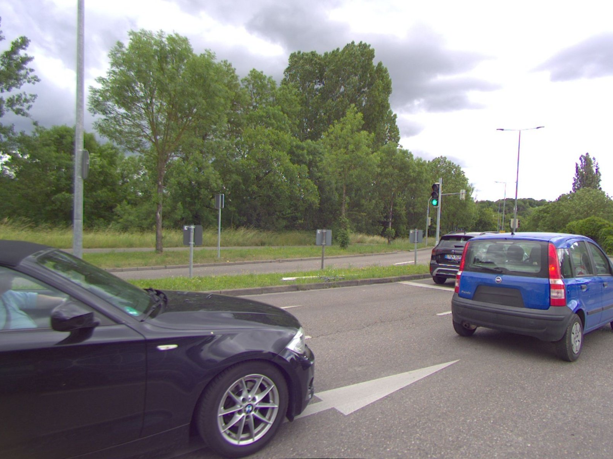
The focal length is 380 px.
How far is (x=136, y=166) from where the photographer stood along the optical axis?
3357 cm

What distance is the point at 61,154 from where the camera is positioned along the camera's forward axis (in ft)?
114

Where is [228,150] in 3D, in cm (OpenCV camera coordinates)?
(-607, -596, 2994)

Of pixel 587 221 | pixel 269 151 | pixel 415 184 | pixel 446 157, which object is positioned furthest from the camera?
pixel 446 157

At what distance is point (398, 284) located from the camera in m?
10.5

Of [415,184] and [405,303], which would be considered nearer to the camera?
[405,303]

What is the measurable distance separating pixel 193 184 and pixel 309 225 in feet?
39.5

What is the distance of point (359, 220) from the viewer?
6610cm

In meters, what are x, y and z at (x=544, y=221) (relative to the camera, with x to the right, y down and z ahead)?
(47.60, -1.50, 72.82)

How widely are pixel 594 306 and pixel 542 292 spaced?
1.34 m

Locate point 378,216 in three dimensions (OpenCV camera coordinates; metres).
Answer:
(12.44, -2.18, 64.17)

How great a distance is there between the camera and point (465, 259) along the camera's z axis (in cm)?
513

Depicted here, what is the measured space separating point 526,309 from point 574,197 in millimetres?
64547

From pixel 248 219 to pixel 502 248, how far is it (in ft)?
92.8

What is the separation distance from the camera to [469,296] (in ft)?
16.0

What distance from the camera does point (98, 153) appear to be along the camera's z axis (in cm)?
4106

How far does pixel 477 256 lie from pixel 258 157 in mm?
28720

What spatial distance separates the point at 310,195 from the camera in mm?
31235

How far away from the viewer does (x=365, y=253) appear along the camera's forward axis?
77.3 ft

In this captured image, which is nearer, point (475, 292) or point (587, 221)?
point (475, 292)

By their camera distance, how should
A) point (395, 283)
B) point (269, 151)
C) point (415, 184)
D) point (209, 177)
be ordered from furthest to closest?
point (415, 184) > point (269, 151) > point (209, 177) > point (395, 283)

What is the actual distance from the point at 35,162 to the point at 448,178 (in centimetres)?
4636

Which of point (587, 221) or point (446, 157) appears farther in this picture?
point (446, 157)
